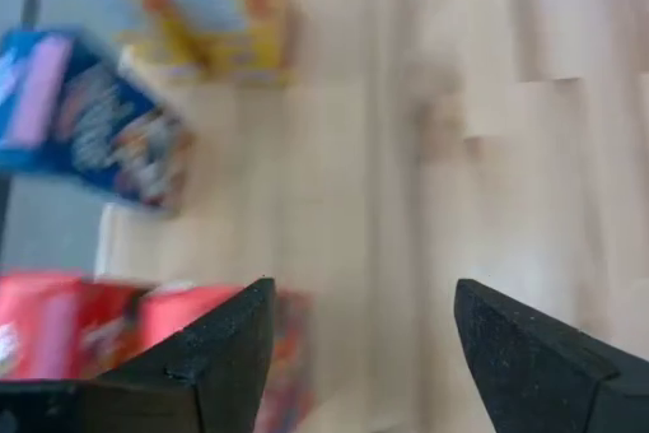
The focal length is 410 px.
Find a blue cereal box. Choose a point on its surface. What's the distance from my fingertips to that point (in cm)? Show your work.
Where the fingertips would meet: pixel (367, 296), depth: about 11.0 cm
Blue cereal box: pixel (73, 125), depth: about 20.6 cm
Ahead = object depth - fingertip depth = 20.6 - 11.0 = 9.6 cm
Right of the fingertips: about -13.9 cm
Down from the fingertips: about -6.9 cm
Total distance = sqrt(ahead^2 + right^2 + down^2) = sqrt(9.6^2 + (-13.9)^2 + (-6.9)^2) = 18.2 cm
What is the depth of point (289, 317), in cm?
23.3
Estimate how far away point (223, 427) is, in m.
0.069
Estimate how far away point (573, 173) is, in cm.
30.4
